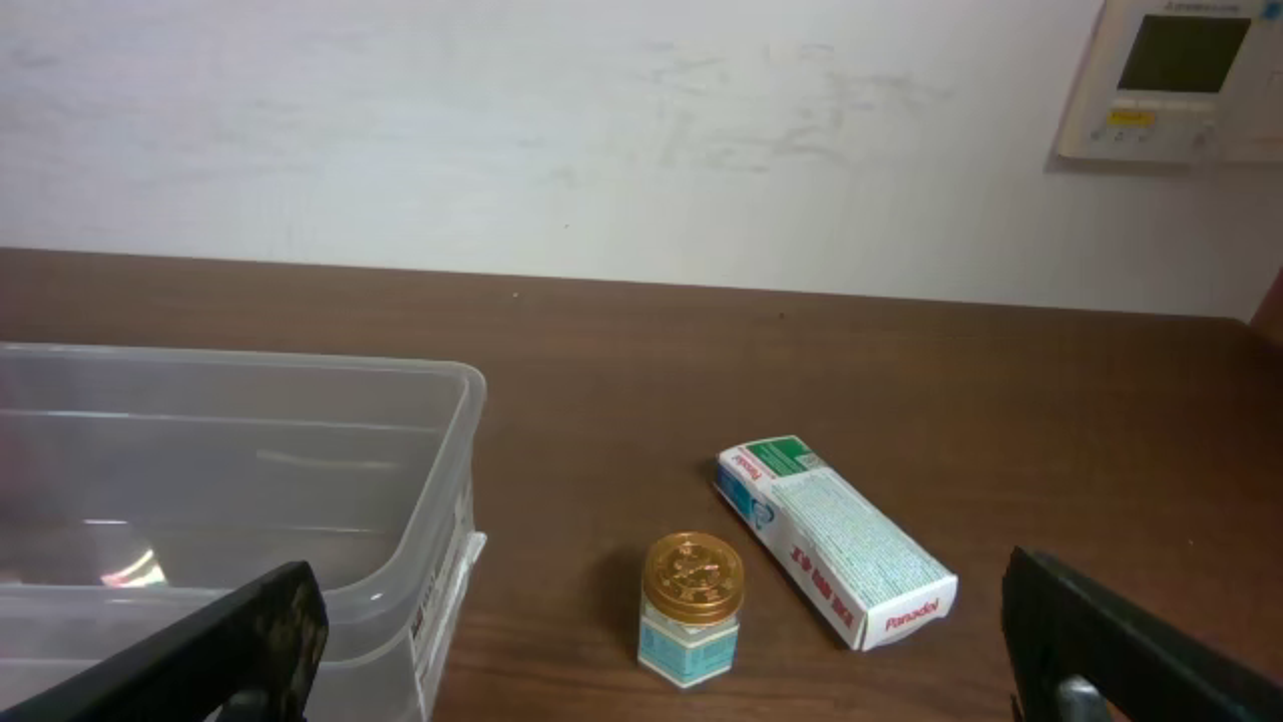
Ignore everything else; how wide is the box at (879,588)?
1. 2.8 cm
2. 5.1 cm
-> 2.
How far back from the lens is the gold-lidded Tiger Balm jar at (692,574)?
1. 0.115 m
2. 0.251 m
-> 2.
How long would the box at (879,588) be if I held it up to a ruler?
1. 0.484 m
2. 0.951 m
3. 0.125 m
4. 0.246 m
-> 3.
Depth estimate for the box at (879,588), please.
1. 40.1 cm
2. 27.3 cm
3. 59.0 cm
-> 2.
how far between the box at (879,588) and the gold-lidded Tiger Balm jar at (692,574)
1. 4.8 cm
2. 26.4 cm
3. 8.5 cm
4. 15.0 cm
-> 3.
